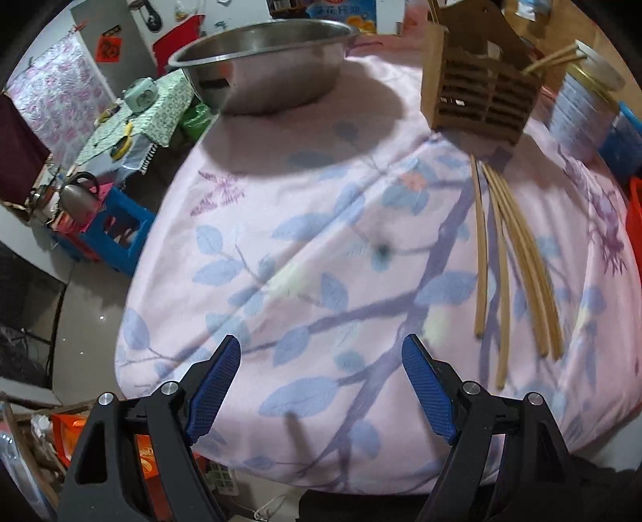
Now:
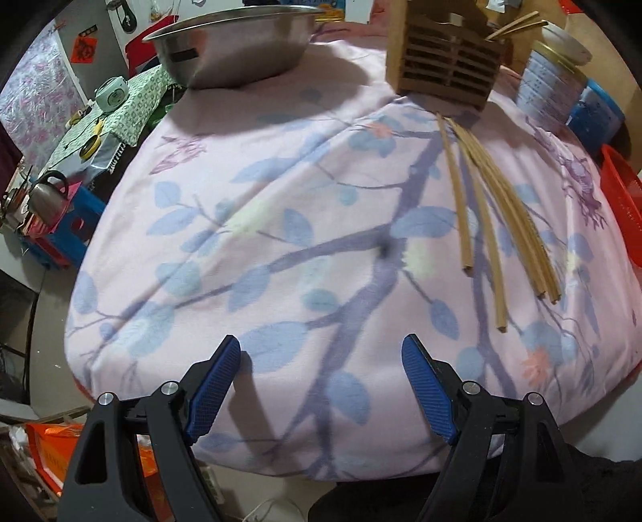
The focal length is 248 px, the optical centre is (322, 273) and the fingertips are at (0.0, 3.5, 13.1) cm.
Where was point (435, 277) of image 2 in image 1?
[448, 342]
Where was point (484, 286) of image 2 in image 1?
[491, 349]
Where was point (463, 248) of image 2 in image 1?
[478, 314]
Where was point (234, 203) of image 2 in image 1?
[275, 261]
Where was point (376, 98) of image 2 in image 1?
[411, 137]
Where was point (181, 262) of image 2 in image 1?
[229, 314]
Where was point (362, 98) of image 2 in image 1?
[397, 137]
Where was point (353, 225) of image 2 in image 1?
[383, 292]
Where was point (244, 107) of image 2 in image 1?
[279, 143]
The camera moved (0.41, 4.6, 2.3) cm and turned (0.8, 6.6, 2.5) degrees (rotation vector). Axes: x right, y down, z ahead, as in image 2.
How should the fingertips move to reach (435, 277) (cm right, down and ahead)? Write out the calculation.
In image 1: (448, 342)
Lens distortion: too large to triangulate
Estimated depth ≈ 14.3 cm
Right of the camera ≈ 7.0 cm
Down from the camera ≈ 0.3 cm
Offset = (right, down, depth) - fingertips = (7.0, 0.3, 14.3) - (0.0, 3.5, 13.1) = (7.0, -3.2, 1.2) cm
Between the fingers? no
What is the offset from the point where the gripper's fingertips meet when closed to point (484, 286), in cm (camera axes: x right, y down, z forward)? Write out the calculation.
In image 1: (491, 349)
Lens distortion: too large to triangulate
Estimated depth ≈ 13.9 cm
Right of the camera ≈ 10.8 cm
Down from the camera ≈ 0.9 cm
Offset = (right, down, depth) - fingertips = (10.8, 0.9, 13.9) - (0.0, 3.5, 13.1) = (10.8, -2.6, 0.8) cm
Between the fingers? no
